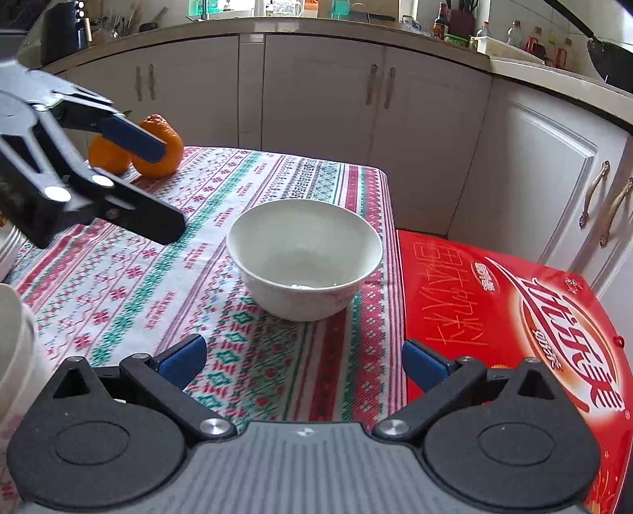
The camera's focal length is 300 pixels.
Q1. Report the depth value at the point at 453,115. Answer in mm. Tell me briefly.
A1. 874mm or so.

Q2. which one is more distant the red box at 499,315 or the point at 82,185
Tell me briefly.
A2. The farther one is the red box at 499,315.

Q3. If I'm looking through this camera, how far away is the patterned tablecloth at 124,275, in mm? Tell me briefly.
A3. 238mm or so.

Q4. Give me the depth of the white bowl at 303,258. Answer in mm. Tell me briefly.
A4. Somewhere near 264mm.

Q5. Tell me: the point at 221,323 or the point at 135,200, which is nearer the camera? Tell me briefly.
A5. The point at 135,200 is the nearer one.

Q6. What's the camera's distance to the point at 448,128, in mm? Tell me briefly.
A6. 905mm, roughly.

Q7. The point at 390,380 or the point at 444,72, farther from camera? Tell me briefly.
A7. The point at 444,72 is the more distant one.

